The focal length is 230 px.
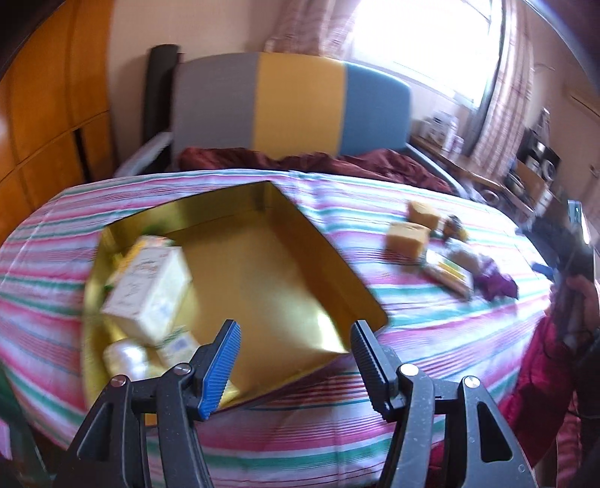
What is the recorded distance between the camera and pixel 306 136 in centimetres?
90.0

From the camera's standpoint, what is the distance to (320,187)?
18.22 inches

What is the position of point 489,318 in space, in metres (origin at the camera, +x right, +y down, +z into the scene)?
(0.315, 0.092, 0.265)

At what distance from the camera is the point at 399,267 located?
31.7 cm

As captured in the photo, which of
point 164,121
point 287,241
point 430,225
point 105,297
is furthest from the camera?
point 164,121

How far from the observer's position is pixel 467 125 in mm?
1164

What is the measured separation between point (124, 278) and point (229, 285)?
0.409 feet

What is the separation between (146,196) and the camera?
1.274 ft

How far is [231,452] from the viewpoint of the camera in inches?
5.38

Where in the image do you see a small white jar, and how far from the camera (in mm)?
[126, 359], 143 mm

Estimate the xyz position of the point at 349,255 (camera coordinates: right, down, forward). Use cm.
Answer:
(7.7, -0.9, 32.3)

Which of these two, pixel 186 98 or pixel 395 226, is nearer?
pixel 395 226

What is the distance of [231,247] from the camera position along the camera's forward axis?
309 mm

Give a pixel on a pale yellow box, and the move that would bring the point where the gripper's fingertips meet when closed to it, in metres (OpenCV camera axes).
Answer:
(150, 293), offset (-0.134, -0.005, 0.051)

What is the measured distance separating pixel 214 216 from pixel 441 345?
0.370m

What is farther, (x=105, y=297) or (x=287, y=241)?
(x=287, y=241)

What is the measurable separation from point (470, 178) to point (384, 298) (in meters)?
1.086

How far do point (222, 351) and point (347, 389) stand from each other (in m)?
0.153

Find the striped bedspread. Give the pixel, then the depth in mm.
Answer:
(431, 330), 242 mm

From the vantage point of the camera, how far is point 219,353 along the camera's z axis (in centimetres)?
8.7
